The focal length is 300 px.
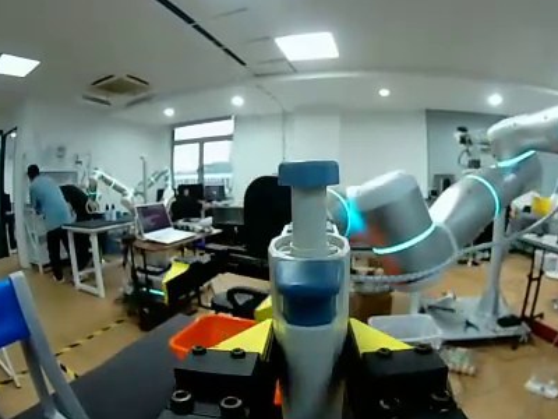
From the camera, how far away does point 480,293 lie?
254.0 cm

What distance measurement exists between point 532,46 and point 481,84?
121.4 cm

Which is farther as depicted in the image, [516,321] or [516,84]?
[516,84]

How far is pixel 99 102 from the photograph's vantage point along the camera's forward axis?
3.870m

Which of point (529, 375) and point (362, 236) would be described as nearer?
point (362, 236)

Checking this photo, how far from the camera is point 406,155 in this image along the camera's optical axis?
4877 millimetres

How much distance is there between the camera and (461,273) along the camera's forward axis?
3286mm

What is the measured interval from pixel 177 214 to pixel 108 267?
1.525 m

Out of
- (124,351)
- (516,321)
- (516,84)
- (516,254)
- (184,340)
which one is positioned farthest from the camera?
(516,254)

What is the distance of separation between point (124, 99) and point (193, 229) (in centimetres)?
325.9

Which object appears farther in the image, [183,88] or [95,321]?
[183,88]

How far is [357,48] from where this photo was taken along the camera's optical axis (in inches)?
112.77

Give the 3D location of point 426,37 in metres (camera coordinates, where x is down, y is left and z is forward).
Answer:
(-1.769, -1.444, 2.364)

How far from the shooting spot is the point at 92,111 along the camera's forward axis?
13.927ft

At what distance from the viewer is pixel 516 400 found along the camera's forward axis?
954mm

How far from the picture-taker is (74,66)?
8.464 ft

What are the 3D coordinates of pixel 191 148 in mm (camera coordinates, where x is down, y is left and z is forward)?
(-1267, 1850, 5978)

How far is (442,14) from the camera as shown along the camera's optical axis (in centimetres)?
189.5

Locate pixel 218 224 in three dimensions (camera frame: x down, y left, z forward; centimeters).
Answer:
(27.2, 113.3, 545.4)

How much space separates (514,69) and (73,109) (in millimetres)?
6450

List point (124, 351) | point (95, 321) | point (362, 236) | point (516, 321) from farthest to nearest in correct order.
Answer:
point (95, 321) > point (516, 321) > point (124, 351) > point (362, 236)

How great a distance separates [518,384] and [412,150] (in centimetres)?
444.7

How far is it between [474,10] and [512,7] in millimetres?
360
